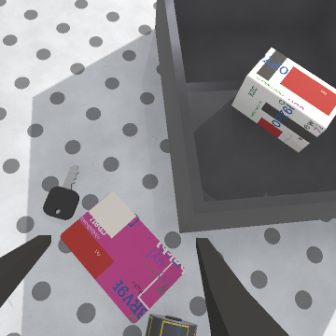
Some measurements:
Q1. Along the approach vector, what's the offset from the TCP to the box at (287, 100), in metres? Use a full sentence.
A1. Ignoring sideways offset, the box at (287, 100) is ahead of the fingertips along the tool axis by 0.101 m.

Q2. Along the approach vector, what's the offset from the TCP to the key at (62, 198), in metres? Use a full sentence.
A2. Ignoring sideways offset, the key at (62, 198) is ahead of the fingertips along the tool axis by 0.090 m.

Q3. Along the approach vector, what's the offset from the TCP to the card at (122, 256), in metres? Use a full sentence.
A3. Ignoring sideways offset, the card at (122, 256) is ahead of the fingertips along the tool axis by 0.075 m.

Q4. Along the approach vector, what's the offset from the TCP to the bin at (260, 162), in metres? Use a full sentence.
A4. Ignoring sideways offset, the bin at (260, 162) is ahead of the fingertips along the tool axis by 0.121 m.

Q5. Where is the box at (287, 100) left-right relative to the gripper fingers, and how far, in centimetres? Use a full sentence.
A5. The arm's lateral step to align the jaws with the box at (287, 100) is 11.5 cm right.

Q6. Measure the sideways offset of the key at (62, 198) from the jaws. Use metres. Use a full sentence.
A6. Laterally, the key at (62, 198) lies away from the gripper tips by 0.061 m left.

